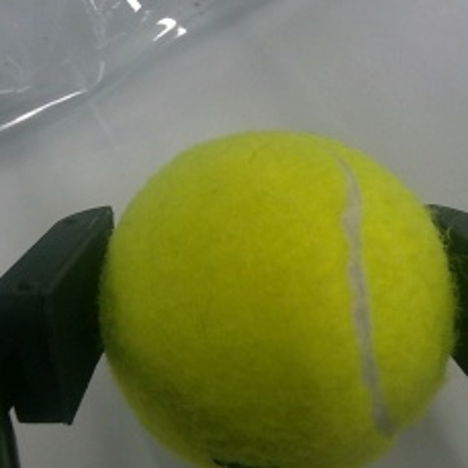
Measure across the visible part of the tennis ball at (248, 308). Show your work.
True span ≈ 6.2 cm
Edges: (101, 308), (454, 308)
Span in the image = 454 − 101 = 353 px
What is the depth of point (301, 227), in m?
0.07
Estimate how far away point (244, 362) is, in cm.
6.4
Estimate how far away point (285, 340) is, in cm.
6.4
